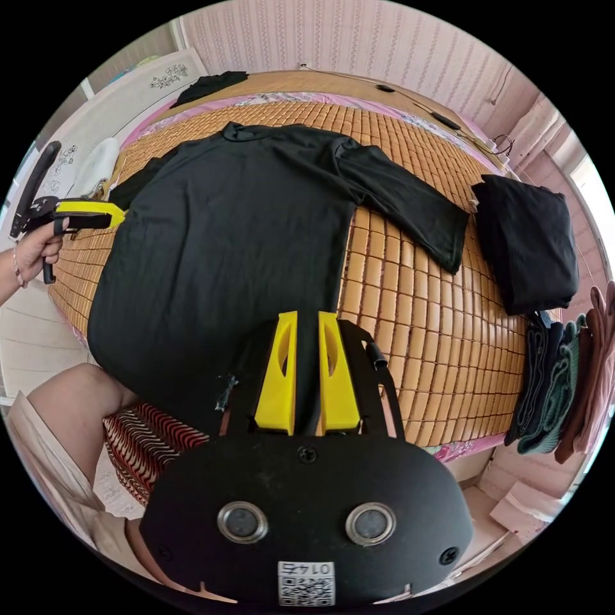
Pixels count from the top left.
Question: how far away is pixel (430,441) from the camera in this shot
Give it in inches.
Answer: 7.9 inches

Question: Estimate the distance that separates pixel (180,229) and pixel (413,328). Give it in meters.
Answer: 0.417 meters

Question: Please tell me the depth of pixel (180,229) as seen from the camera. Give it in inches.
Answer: 10.1 inches

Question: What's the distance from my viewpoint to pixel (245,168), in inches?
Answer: 11.3 inches

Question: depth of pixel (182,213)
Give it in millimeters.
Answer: 263 millimeters

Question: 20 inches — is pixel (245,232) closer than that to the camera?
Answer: Yes

